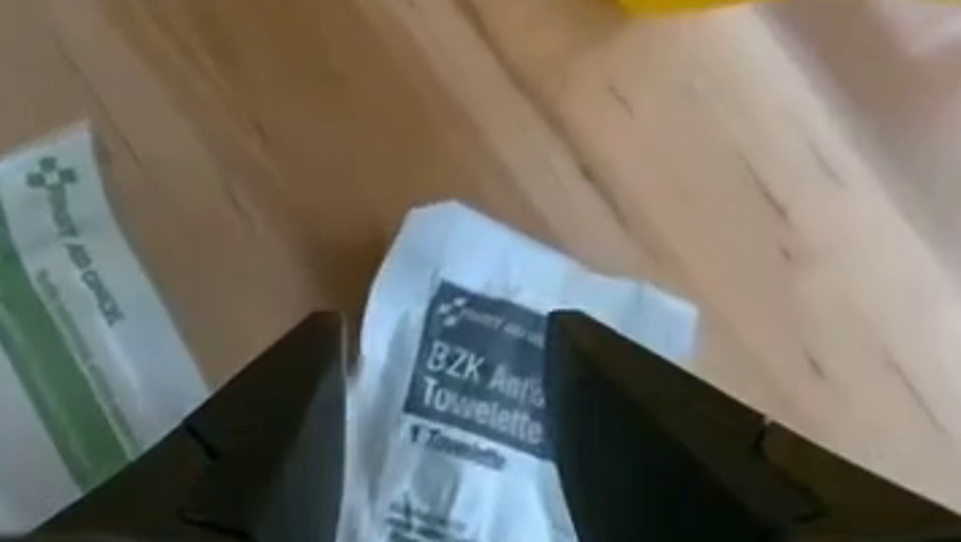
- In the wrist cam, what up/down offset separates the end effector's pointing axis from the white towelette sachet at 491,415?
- 1.6 centimetres down.
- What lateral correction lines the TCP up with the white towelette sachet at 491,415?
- 0.6 centimetres to the right.
